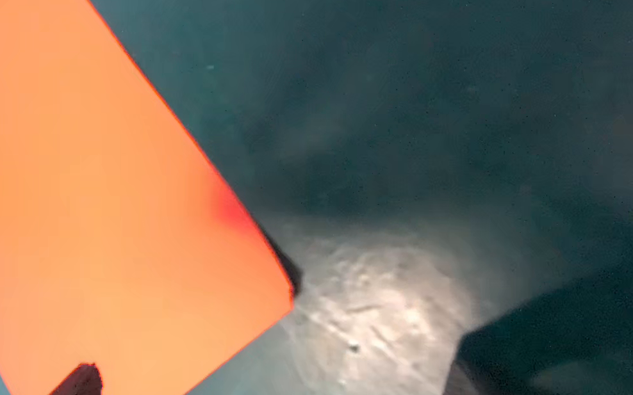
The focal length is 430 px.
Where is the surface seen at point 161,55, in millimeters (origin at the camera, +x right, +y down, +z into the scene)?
(-43, -37, 112)

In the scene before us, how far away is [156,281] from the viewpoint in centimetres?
14.0

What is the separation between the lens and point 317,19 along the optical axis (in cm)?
9.0

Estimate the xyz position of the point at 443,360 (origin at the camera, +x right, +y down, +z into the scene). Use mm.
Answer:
(27, 32, 102)

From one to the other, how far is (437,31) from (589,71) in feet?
0.082

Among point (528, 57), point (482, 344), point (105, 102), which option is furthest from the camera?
point (105, 102)

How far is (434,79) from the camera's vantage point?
8.4 centimetres

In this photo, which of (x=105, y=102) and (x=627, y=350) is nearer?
(x=627, y=350)

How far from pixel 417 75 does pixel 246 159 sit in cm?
4.7

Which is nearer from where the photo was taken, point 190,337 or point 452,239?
point 452,239

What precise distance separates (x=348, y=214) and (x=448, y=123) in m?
0.029

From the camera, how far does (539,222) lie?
8.5cm

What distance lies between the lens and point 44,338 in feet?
0.612

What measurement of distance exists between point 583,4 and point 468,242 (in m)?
0.044

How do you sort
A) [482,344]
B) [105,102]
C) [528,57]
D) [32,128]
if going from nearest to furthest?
1. [528,57]
2. [482,344]
3. [105,102]
4. [32,128]

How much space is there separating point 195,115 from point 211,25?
0.076 feet

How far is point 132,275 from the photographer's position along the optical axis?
0.476 ft

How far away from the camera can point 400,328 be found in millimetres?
105

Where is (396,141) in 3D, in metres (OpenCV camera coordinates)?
(0.016, -0.011, 0.091)

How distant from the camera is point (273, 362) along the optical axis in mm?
126

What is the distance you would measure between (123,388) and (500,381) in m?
0.135

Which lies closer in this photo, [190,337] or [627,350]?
[627,350]

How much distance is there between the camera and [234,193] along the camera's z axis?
0.114m
